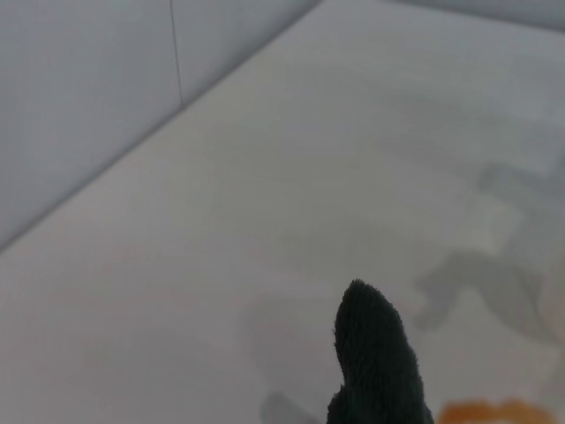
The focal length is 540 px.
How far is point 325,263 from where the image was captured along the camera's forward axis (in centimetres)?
35.6

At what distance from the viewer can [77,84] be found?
38.0cm

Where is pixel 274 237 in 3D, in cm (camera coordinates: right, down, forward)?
(-0.2, 1.6, 37.4)

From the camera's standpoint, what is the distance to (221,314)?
320mm

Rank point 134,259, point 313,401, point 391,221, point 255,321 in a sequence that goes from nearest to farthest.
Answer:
point 313,401, point 255,321, point 134,259, point 391,221

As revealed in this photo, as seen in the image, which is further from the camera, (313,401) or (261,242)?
(261,242)

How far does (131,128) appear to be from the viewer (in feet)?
1.47

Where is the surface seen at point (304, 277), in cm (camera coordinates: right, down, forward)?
(1.8, 4.1, 34.5)

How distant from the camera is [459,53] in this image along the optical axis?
62.9 cm

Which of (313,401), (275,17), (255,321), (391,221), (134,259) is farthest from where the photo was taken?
(275,17)

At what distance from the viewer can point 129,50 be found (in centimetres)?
42.1

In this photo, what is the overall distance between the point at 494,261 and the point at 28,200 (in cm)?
31.6

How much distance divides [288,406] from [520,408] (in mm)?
120

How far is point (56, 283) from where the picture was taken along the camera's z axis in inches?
13.11

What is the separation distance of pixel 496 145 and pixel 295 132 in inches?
6.99

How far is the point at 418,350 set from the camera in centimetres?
30.5

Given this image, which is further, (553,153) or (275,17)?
(275,17)

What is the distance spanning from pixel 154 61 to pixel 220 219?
0.526 feet

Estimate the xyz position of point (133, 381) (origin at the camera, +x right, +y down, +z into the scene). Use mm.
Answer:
(-75, 87, 283)

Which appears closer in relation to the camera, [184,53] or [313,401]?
[313,401]

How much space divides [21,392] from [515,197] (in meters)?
0.36

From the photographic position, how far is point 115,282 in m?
0.34

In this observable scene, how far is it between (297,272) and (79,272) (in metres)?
0.14
